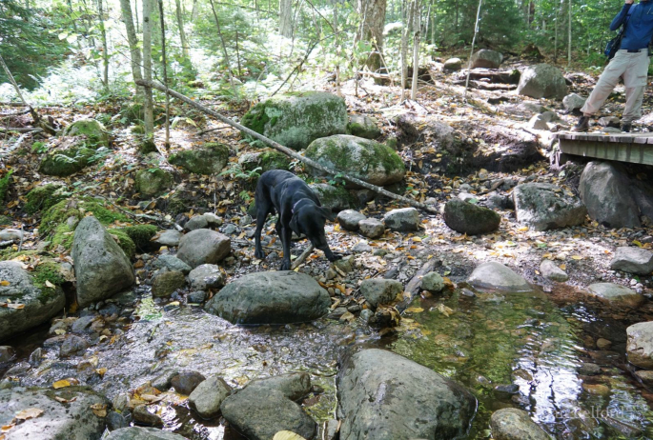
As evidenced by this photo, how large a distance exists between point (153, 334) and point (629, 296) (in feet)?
17.8

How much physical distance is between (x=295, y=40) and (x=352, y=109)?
18.2 ft

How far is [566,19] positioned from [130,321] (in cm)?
1976

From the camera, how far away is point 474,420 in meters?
2.77

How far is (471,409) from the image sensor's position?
9.28ft

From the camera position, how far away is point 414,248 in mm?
6016

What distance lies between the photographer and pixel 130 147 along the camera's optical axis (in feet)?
28.4

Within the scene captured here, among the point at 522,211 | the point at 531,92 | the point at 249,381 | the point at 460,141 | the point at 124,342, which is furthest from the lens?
the point at 531,92

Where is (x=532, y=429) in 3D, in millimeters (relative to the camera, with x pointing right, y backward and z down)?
(1357, -2496, 1379)

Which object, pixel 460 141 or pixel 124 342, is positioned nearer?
pixel 124 342

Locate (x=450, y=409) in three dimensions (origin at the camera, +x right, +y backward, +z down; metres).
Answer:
(0.88, -2.69, 1.35)

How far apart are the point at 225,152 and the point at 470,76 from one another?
34.0 feet

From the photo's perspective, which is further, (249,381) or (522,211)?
(522,211)

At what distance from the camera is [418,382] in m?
2.82

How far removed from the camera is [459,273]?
209 inches

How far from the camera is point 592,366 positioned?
331cm

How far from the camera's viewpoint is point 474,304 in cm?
458

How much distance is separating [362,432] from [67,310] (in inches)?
153

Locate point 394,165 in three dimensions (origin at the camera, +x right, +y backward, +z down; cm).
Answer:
(140, -781, -113)

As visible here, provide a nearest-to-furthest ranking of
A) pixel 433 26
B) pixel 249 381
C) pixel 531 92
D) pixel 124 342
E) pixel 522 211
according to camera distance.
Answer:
pixel 249 381
pixel 124 342
pixel 522 211
pixel 531 92
pixel 433 26

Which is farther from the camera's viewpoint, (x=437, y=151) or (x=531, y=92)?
(x=531, y=92)

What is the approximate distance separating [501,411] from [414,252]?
3279mm

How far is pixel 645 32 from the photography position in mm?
6324
